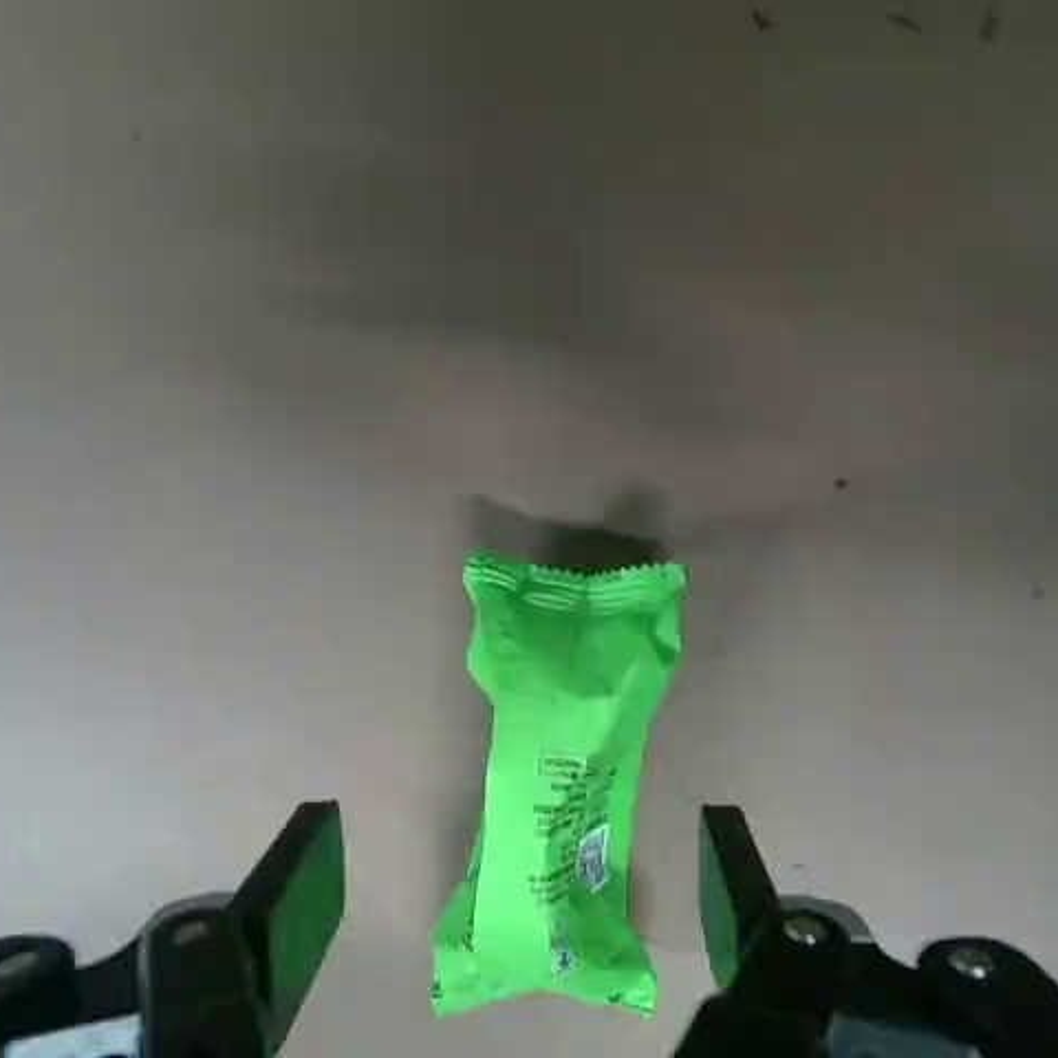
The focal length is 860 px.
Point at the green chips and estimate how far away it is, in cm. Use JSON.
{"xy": [558, 783], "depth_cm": 18.6}
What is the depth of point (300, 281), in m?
0.241
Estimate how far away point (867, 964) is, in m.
0.101
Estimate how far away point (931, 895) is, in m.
0.222
